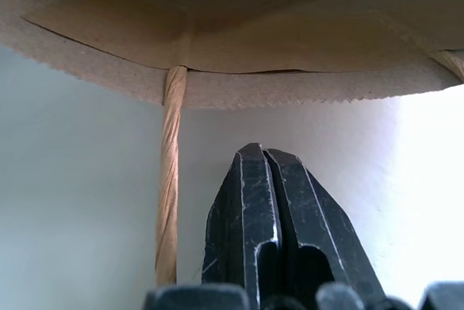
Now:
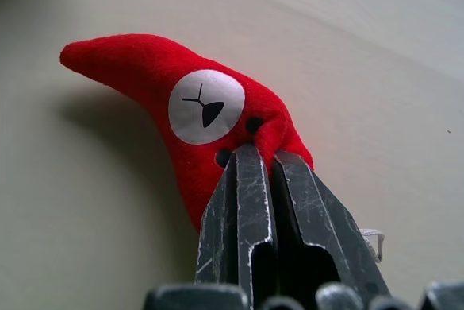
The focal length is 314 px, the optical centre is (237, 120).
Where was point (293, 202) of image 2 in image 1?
on the gripper
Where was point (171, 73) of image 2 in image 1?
out of view
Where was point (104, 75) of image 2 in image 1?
out of view
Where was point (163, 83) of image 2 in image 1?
out of view
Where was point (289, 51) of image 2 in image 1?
out of view
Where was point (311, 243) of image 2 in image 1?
on the gripper
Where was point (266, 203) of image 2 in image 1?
on the gripper
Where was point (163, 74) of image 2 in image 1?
out of view
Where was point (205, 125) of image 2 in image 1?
out of view
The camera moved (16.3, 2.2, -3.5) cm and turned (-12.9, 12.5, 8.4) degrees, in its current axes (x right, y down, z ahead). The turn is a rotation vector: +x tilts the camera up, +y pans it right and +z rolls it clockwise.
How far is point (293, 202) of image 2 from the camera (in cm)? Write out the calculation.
Same point in image 1: it moves with the camera, so can't triangulate
Depth by eye ≈ 6.5 cm
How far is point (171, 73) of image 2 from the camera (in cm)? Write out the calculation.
Same point in image 1: out of view, so can't triangulate
Depth by eye ≈ 11.0 cm
